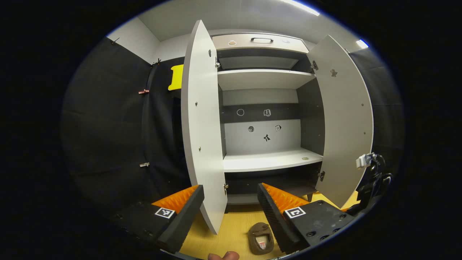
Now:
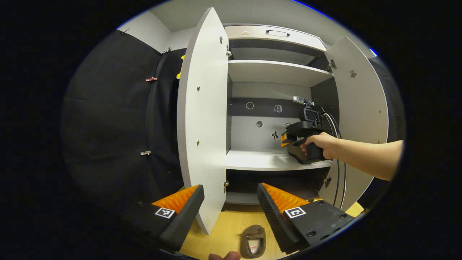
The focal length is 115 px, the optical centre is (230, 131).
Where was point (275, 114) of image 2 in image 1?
[265, 118]
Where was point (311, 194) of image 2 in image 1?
[308, 189]
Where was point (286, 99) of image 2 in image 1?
[274, 103]
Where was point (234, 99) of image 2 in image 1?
[226, 108]
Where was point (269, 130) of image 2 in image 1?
[261, 134]
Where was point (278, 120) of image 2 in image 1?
[268, 123]
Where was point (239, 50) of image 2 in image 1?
[227, 59]
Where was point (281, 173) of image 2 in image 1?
[276, 171]
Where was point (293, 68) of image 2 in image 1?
[277, 74]
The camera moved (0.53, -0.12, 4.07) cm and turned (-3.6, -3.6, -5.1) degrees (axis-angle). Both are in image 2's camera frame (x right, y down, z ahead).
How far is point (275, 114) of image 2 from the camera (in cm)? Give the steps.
In image 1: (265, 118)
Lens distortion: small
Corrected for the turn = (265, 118) rotated by (3.6, 3.6, 5.1) degrees = (275, 114)
Parallax in x = 275 - 275 = 0 px, too small to triangulate
Estimated depth ≈ 62.2 cm
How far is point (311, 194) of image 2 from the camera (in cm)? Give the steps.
In image 1: (308, 189)
Lens distortion: too large to triangulate
Estimated depth ≈ 38.1 cm
